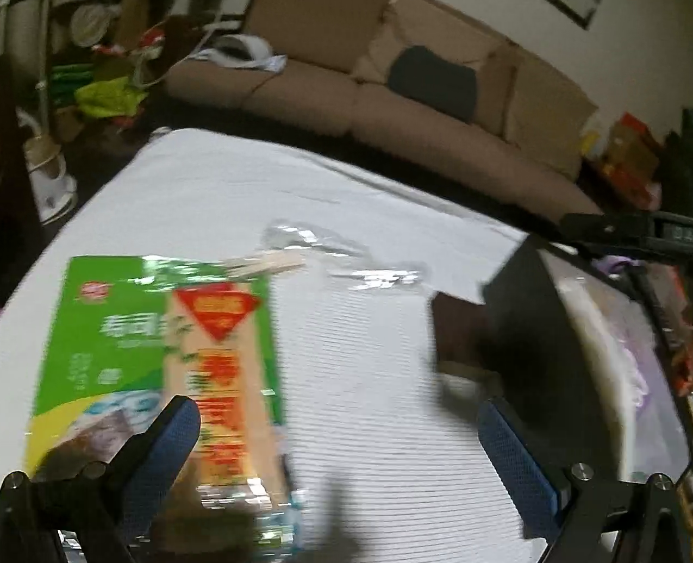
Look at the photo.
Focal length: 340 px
far object point x=573, y=107 vs point x=178, y=388 = point x=573, y=107
depth excess of point x=495, y=75 over point x=131, y=390 (cm) = 100
deeper of point x=429, y=458 and point x=562, y=213 = point x=562, y=213
